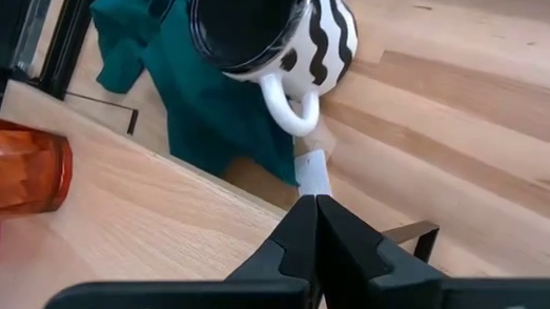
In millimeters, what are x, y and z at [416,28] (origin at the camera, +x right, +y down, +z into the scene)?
(115, -101, 269)

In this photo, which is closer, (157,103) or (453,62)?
(453,62)

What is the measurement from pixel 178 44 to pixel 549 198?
33.7 centimetres

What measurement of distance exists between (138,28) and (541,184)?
452 millimetres

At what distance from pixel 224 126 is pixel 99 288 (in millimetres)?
281

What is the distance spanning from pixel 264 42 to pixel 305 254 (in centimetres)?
19.2

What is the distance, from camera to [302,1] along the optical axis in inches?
8.69

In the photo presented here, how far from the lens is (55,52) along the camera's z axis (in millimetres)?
610

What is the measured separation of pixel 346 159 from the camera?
11.50 inches

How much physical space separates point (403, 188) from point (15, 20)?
4052 mm

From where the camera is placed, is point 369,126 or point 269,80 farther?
point 369,126

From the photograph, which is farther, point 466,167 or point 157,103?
point 157,103

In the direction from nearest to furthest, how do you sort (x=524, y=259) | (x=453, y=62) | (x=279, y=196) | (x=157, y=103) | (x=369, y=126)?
(x=524, y=259) → (x=453, y=62) → (x=369, y=126) → (x=279, y=196) → (x=157, y=103)

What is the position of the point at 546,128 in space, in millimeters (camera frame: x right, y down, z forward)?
(177, -17, 214)

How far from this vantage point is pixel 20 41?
3164mm

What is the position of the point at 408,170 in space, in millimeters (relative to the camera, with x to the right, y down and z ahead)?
(104, 13, 261)

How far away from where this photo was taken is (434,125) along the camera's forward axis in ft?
0.832

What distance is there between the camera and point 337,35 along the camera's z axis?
0.261 metres

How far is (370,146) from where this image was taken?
0.921 ft

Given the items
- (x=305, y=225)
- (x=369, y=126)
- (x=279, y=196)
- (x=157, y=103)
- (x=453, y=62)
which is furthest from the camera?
(x=157, y=103)

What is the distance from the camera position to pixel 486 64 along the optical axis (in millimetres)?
238

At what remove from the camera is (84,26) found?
1.924ft

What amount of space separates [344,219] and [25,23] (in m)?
3.960
